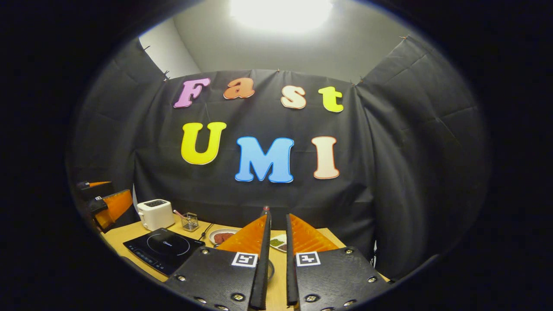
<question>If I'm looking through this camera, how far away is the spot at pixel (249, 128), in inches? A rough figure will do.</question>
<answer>Approximately 34 in.</answer>
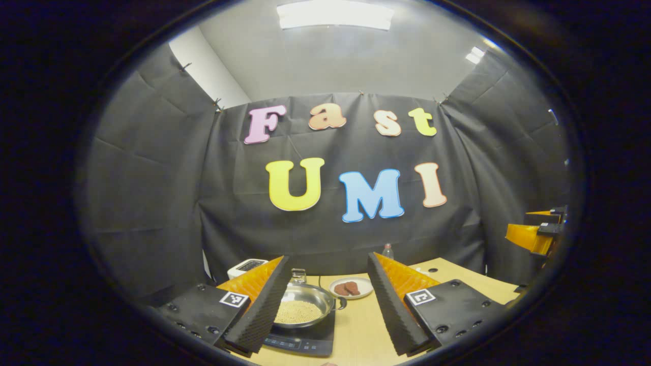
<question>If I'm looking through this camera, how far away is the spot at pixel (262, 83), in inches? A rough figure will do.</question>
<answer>Approximately 84 in.</answer>
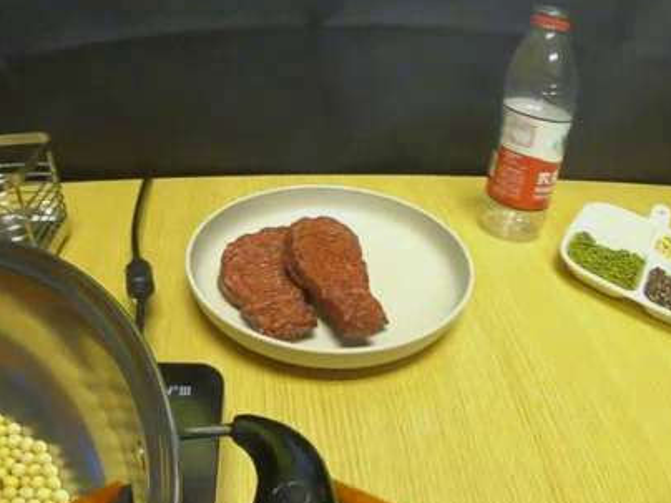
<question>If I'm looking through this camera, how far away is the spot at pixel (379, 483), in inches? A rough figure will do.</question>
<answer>Approximately 10 in.</answer>
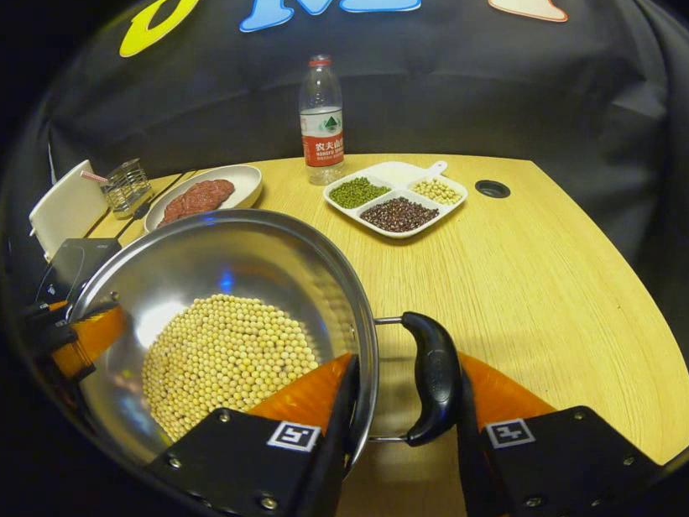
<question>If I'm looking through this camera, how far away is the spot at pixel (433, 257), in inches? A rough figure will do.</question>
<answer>Approximately 10 in.</answer>
